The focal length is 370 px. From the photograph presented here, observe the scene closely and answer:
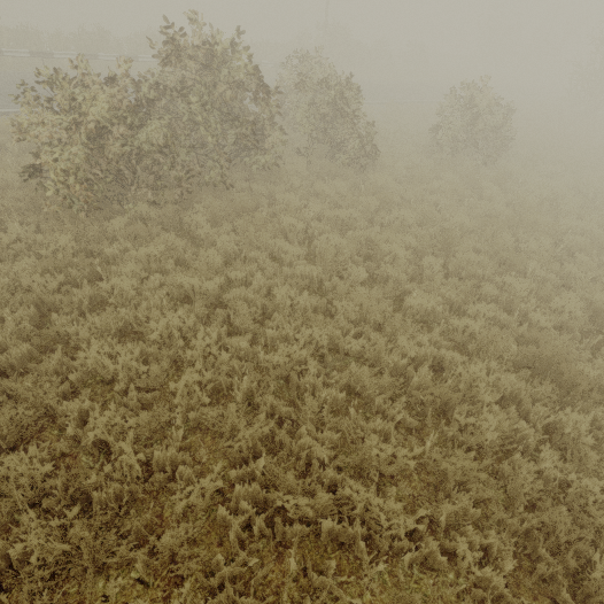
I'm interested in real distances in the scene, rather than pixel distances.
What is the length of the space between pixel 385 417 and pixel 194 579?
272 cm

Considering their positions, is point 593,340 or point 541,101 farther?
point 541,101

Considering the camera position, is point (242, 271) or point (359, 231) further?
point (359, 231)

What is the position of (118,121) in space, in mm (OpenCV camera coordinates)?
(-3795, -3769, 7651)

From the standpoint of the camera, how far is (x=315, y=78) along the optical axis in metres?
11.1

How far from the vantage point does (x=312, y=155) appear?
460 inches

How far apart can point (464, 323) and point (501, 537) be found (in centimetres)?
306

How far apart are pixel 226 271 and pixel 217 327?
1830mm

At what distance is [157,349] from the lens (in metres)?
5.25

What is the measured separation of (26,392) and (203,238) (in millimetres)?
4249

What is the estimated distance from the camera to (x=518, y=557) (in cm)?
386

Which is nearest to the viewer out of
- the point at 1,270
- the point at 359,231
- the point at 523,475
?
the point at 523,475

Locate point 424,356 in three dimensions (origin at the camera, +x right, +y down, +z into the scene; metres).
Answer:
(1.92, 0.84, 5.73)

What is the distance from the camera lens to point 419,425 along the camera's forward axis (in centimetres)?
499

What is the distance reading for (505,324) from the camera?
669 centimetres

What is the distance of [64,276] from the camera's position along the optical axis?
6.38m

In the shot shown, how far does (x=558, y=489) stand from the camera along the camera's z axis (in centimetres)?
442

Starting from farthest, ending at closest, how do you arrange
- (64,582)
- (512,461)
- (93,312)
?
(93,312) > (512,461) > (64,582)

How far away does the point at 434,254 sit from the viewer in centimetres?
832

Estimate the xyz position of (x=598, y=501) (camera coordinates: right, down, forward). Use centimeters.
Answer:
(320, 214, 391)

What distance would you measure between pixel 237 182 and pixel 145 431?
288 inches

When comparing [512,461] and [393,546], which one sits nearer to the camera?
[393,546]

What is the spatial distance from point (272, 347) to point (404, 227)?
5.10 metres
